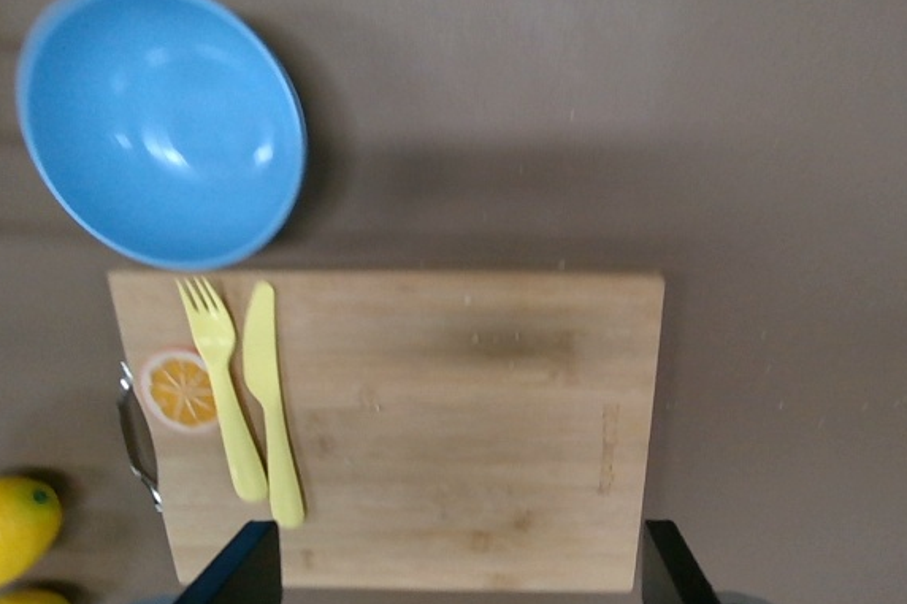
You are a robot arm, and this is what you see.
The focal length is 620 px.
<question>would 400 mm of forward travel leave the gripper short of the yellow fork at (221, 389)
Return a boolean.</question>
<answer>False</answer>
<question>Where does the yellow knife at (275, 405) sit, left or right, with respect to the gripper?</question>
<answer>left</answer>
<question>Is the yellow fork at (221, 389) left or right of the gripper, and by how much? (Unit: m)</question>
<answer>left: 0.164</answer>
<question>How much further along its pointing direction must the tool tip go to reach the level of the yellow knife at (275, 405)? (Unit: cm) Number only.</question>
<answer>22.3</answer>
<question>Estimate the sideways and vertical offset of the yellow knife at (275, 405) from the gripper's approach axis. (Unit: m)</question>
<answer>left: 0.134, down: 0.023</answer>
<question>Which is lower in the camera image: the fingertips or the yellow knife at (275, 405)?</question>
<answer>The fingertips</answer>
